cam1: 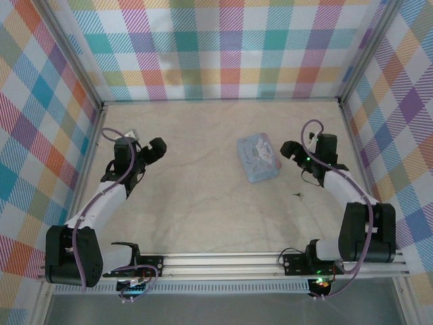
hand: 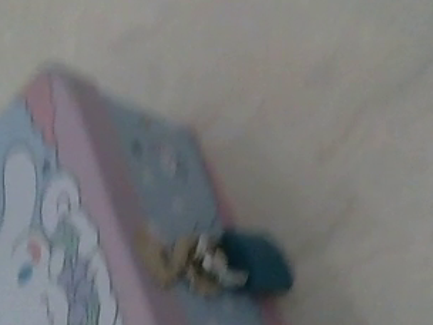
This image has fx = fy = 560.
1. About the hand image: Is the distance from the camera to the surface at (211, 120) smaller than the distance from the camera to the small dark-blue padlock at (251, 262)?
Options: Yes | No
No
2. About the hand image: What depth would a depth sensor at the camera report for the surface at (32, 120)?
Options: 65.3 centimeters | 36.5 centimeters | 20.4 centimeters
20.4 centimeters
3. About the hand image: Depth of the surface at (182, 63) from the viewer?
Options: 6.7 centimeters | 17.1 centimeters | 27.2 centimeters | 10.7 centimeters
27.2 centimeters
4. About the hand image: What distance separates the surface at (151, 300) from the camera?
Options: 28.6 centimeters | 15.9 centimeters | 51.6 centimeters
15.9 centimeters
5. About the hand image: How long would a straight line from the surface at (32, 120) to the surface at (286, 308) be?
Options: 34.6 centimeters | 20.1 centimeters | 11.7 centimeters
11.7 centimeters
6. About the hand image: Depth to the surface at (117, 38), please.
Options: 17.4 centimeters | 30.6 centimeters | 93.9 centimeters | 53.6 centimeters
30.6 centimeters
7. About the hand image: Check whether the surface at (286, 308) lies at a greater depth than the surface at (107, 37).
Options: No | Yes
No
